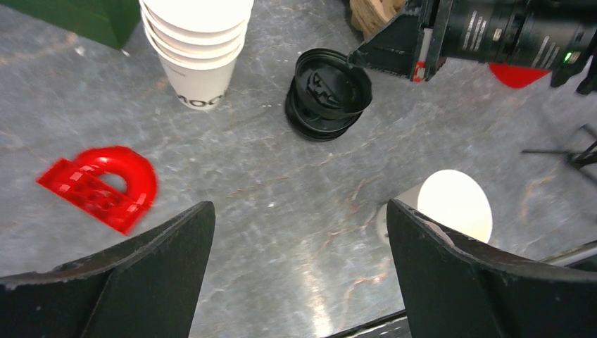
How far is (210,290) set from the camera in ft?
1.064

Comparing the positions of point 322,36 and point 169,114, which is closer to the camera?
point 169,114

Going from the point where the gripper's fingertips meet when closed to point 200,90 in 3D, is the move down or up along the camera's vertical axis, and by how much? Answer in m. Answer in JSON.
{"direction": "up", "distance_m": 0.102}

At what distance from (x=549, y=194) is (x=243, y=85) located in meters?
0.527

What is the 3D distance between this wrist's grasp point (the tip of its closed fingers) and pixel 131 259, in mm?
82

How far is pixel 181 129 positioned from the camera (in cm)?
36.3

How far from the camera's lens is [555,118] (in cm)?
56.6

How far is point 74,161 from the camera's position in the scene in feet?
1.024

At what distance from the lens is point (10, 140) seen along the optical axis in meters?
0.311

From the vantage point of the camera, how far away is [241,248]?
345 mm

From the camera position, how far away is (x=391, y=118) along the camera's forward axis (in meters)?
0.456

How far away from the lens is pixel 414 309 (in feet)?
0.367

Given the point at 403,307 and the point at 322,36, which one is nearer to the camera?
the point at 403,307

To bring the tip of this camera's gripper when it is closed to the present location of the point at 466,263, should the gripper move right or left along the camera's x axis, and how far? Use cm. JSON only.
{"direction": "right", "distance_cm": 4.3}

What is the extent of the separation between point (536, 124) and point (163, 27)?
617mm

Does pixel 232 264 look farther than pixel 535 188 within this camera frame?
No

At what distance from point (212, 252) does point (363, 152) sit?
23.6cm

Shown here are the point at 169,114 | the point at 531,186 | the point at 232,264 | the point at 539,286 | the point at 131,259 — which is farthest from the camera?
the point at 531,186

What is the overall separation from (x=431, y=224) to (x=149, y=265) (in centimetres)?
9.3

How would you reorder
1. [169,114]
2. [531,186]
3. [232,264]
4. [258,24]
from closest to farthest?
[232,264] → [169,114] → [258,24] → [531,186]

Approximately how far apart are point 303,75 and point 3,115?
316mm

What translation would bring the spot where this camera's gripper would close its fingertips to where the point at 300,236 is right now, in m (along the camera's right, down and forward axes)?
(-0.001, 0.062, 0.219)

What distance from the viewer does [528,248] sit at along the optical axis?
461 millimetres

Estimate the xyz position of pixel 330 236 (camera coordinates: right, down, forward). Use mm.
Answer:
(34, 82, 379)

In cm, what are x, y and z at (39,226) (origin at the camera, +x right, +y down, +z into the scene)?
(-26.1, 5.6, 29.8)

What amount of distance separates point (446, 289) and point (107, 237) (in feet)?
1.092

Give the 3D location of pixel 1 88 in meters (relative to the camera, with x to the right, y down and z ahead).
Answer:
(-0.322, -0.087, 0.321)
